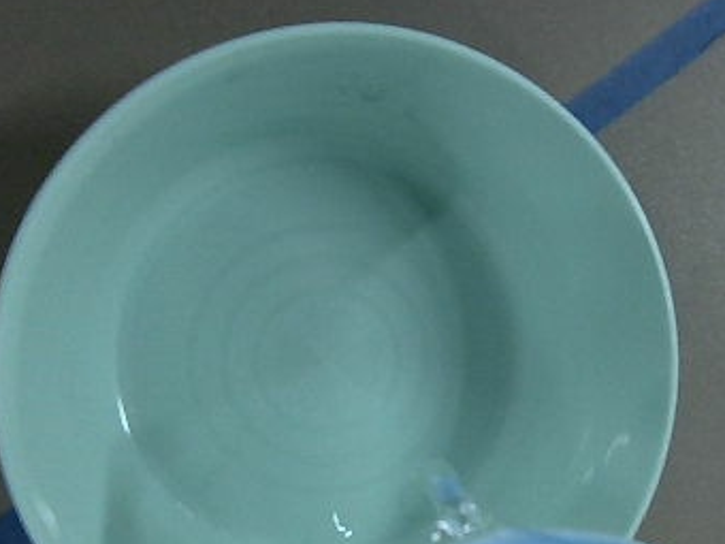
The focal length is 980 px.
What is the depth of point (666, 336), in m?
0.19
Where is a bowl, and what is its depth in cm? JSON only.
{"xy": [320, 350], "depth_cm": 20.8}
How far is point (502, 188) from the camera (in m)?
0.20
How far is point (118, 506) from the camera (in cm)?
18.8
